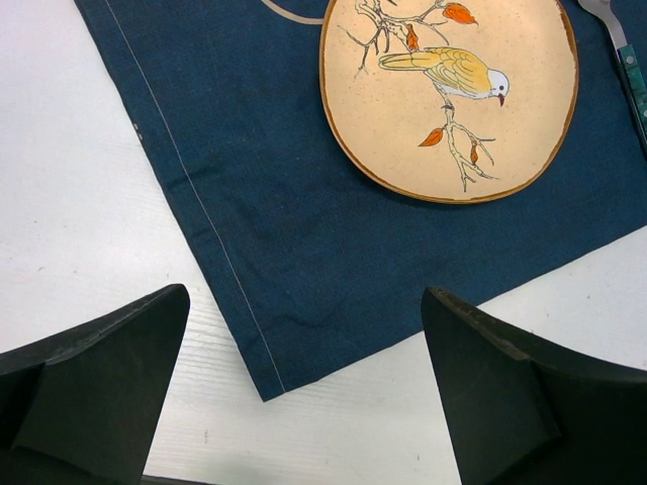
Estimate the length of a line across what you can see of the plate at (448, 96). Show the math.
Real span ~ 18.9 cm
Edge pixels: (324, 101), (574, 101)
Span in the image = 574 - 324 = 250 px
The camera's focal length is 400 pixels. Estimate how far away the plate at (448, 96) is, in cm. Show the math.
Distance from the camera = focal length * real span / span in the image = 400 * 18.9 / 250 = 30.2 cm
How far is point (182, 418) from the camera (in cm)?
29.0
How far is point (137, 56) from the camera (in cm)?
28.4
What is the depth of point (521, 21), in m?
0.303
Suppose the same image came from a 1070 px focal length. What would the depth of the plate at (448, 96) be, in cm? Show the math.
Distance from the camera = focal length * real span / span in the image = 1070 * 18.9 / 250 = 80.9 cm
